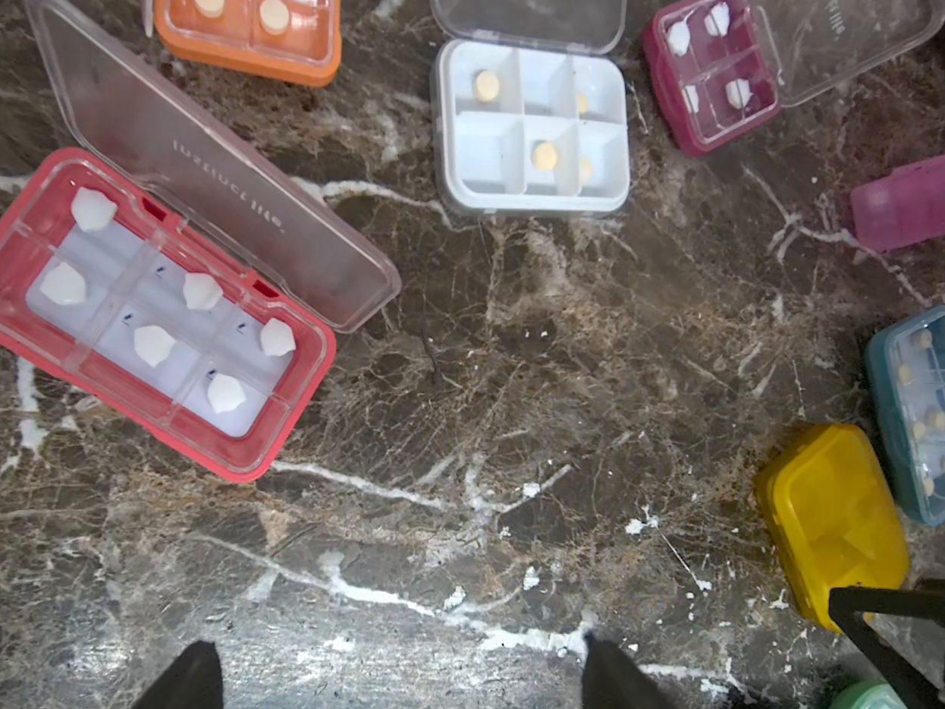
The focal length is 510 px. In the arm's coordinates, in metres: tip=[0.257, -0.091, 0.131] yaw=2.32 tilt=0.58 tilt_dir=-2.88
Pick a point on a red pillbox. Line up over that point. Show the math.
Red pillbox: at (143, 316)
Going straight down, the gripper lands at: (311, 526)
Error right in the image ≈ -0.064 m
Error up in the image ≈ 0.078 m
Image right, in the arm's axes = (cos(yaw), sin(yaw)) = (cos(2.32), sin(2.32)) = (-0.681, 0.732)
Image up, in the arm's axes = (-sin(yaw), cos(yaw)) = (-0.732, -0.681)
Move = error right * image right + error up * image up = -0.064 * (-0.681, 0.732) + 0.078 * (-0.732, -0.681) = (-0.014, -0.100) m
New position = tip + move = (0.257, -0.091) + (-0.014, -0.100) = (0.243, -0.191) m
Length of the move = sqrt((-0.014)^2 + (-0.100)^2) = 0.101 m
Lined up to begin with (within 0.02 m)? 0.101 >= 0.02, so no
